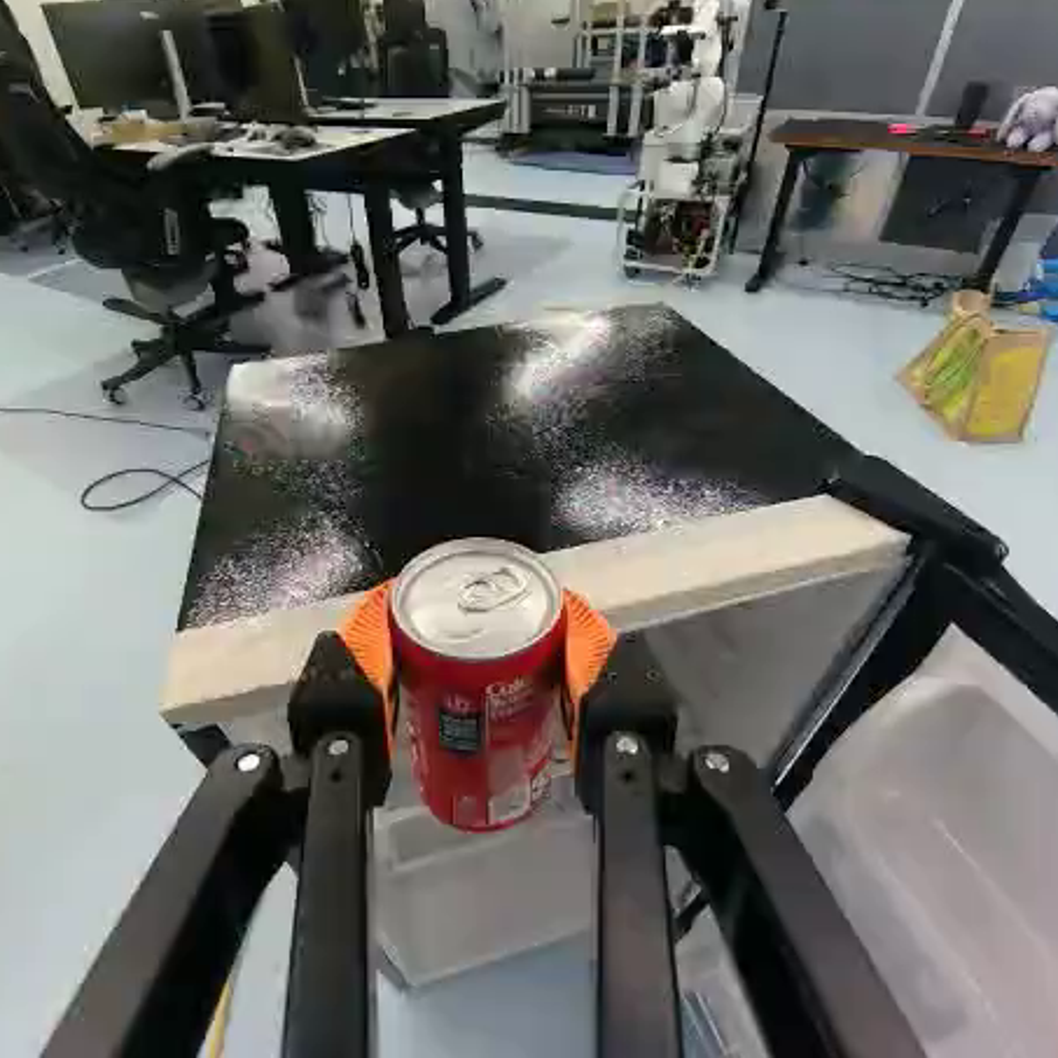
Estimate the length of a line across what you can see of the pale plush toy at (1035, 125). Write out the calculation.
Actual span ≈ 20.9 cm
Edges: (1035, 89), (1035, 150)
Span in the image = 150 − 89 = 61 px
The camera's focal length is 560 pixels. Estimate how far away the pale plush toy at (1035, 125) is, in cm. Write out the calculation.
Distance = focal length × actual span ÷ span in the image = 560 × 20.9 ÷ 61 = 191.9 cm
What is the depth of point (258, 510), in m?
0.383
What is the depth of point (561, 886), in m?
0.870
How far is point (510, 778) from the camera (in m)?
0.169
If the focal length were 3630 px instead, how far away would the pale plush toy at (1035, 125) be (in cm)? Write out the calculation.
Distance = focal length × actual span ÷ span in the image = 3630 × 20.9 ÷ 61 = 1243.7 cm
